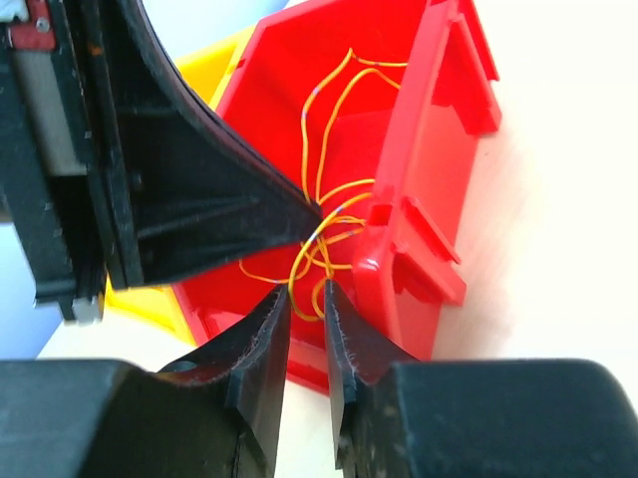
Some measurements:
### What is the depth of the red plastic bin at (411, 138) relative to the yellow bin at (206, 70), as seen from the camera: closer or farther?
closer

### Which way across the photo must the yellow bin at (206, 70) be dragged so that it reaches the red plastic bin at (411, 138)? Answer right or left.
right

